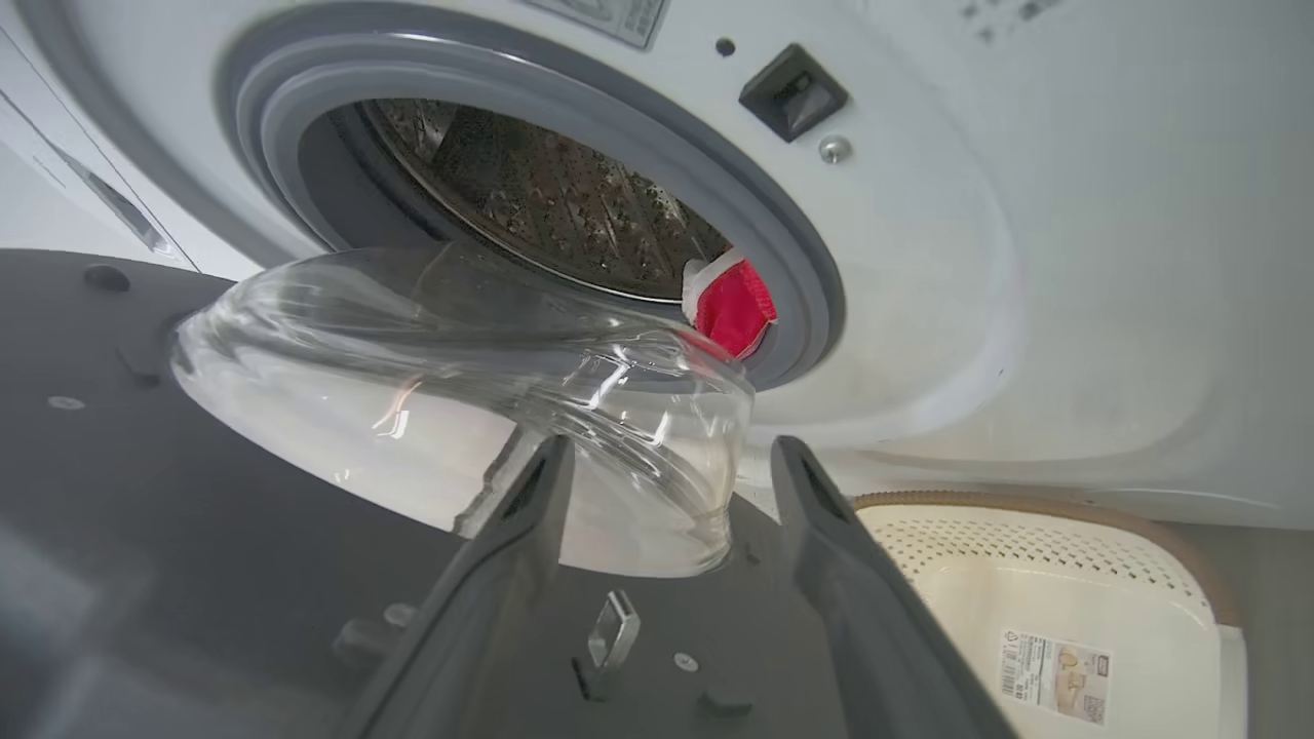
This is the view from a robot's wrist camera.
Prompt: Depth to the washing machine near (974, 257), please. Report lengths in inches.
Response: 7.2 in.

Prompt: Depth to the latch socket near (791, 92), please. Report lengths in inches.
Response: 5.7 in.

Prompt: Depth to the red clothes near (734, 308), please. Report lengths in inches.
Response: 14.3 in.

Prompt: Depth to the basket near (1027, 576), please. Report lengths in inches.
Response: 17.5 in.

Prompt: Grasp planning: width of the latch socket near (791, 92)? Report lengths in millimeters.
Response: It's about 23 mm across.

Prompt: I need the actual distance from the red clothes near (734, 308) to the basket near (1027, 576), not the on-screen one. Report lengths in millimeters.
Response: Just about 368 mm.

